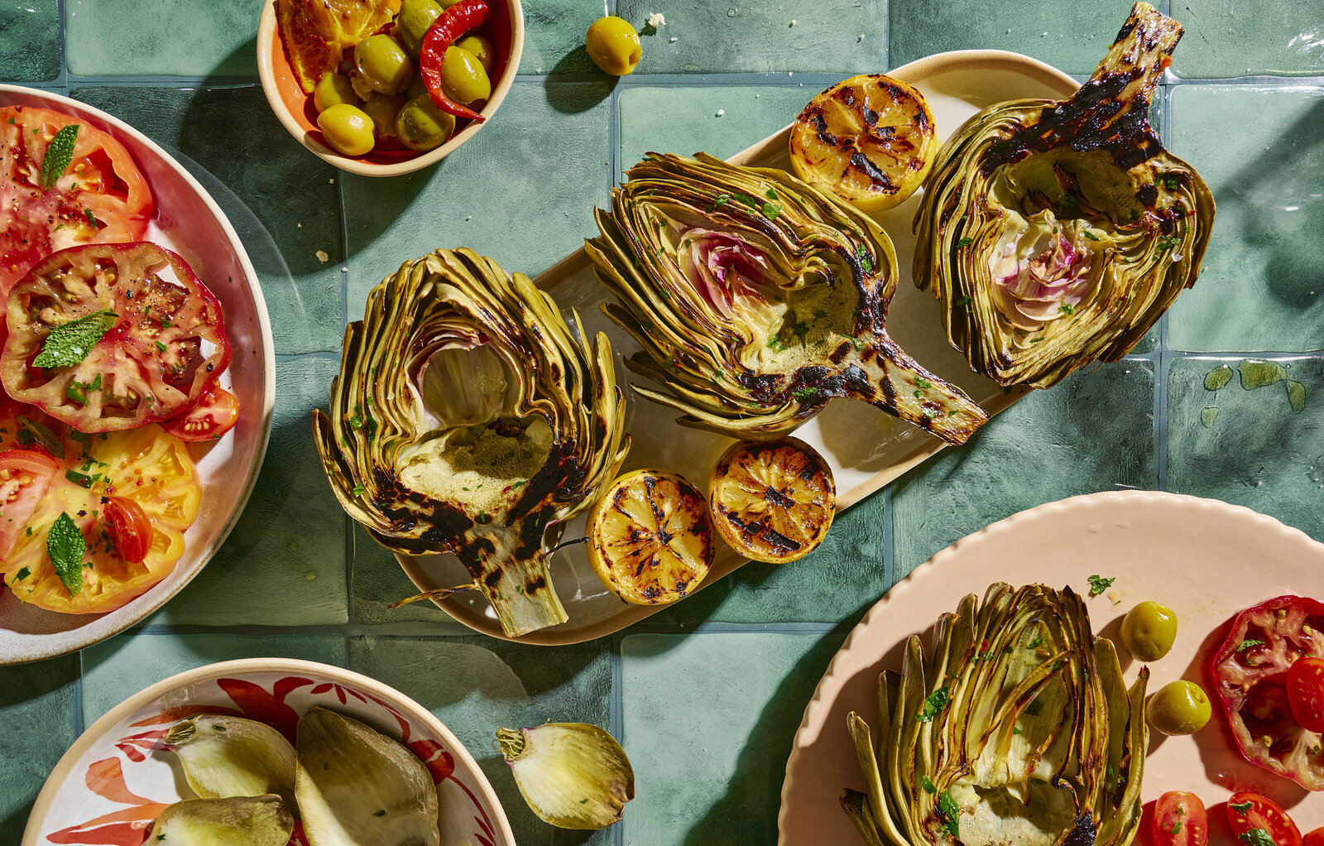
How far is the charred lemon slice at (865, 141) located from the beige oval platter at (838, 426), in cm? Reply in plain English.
The 3D distance between the charred lemon slice at (865, 141) and the beige oval platter at (838, 426) comes to 10.9 centimetres.
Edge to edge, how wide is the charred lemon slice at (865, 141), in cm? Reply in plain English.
Width-wise, the charred lemon slice at (865, 141) comes in at 5.4 centimetres.
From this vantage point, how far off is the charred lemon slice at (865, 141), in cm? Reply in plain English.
The z-distance from the camera to the charred lemon slice at (865, 141) is 39.0 centimetres.
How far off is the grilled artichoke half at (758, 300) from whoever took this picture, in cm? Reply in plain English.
The camera sees the grilled artichoke half at (758, 300) at a depth of 39.3 centimetres.
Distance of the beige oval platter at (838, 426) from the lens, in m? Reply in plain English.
The camera sees the beige oval platter at (838, 426) at a depth of 0.411 metres.
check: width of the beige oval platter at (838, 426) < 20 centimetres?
Yes.
